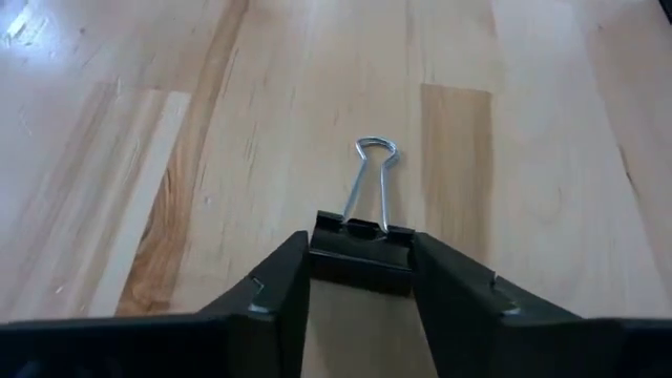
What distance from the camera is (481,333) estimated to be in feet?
0.213

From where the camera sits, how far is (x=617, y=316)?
10.4 centimetres

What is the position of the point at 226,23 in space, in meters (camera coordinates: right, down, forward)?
(-0.048, -0.072, 0.144)

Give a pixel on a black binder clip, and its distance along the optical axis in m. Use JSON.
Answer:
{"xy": [360, 250], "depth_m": 0.101}

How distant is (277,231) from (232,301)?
0.159 feet

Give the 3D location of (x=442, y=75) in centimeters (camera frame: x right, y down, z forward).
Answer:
(4.3, -4.8, 13.8)

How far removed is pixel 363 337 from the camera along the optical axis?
9.7 cm

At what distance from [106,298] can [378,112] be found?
0.355 feet

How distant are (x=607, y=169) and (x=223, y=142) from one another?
14.1cm

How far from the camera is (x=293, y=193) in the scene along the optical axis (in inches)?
4.54

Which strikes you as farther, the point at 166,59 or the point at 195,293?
the point at 166,59

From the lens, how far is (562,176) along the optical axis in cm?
12.2

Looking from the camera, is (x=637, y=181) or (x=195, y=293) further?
(x=637, y=181)

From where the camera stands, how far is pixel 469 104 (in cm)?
13.3

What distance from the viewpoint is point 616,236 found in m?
0.114

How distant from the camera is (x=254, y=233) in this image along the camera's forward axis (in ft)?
0.359

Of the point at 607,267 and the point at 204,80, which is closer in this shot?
the point at 607,267

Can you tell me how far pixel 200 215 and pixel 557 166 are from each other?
0.418 ft
